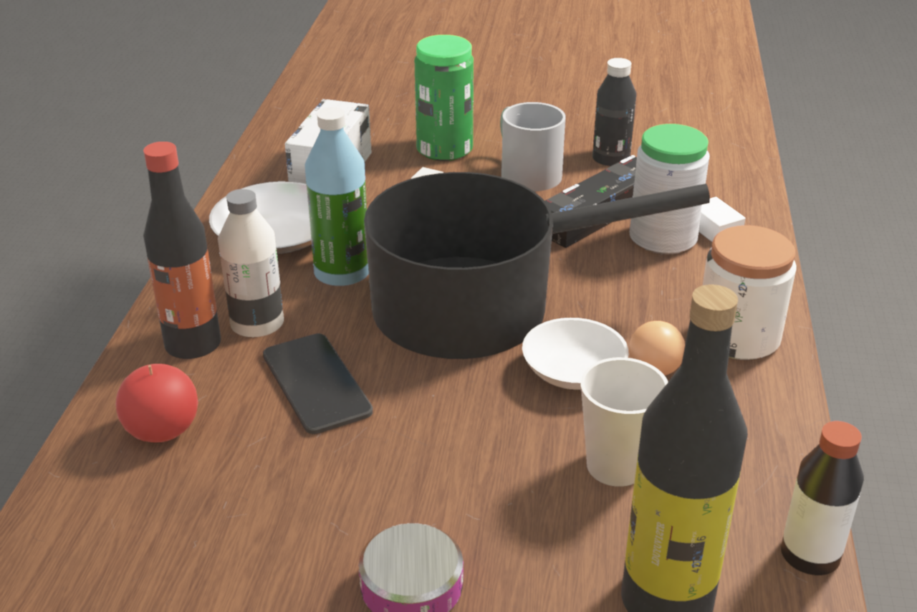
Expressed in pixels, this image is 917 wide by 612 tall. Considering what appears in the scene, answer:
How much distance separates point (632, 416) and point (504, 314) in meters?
0.238

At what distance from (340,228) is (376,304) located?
10.3 centimetres

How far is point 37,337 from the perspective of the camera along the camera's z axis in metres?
2.526

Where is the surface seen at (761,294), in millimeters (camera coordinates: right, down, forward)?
(303, -12, 1137)

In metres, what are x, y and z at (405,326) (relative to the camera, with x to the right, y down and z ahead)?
(-0.056, 0.021, 1.190)

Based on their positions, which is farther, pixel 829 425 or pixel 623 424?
pixel 623 424

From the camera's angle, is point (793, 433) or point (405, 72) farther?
point (405, 72)

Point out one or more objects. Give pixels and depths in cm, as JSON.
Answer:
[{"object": "ball", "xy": [658, 346], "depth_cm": 113.4}]

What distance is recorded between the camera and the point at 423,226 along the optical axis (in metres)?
1.313

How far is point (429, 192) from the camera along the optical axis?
1.292 meters

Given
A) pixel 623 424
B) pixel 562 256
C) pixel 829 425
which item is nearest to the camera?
pixel 829 425

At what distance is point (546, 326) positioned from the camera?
119.6 centimetres

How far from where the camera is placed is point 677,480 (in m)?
0.813

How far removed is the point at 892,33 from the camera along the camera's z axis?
3948 millimetres

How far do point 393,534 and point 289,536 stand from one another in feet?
0.343

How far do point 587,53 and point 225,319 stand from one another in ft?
2.852

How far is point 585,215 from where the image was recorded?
1205mm

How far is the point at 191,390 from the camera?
42.34 inches
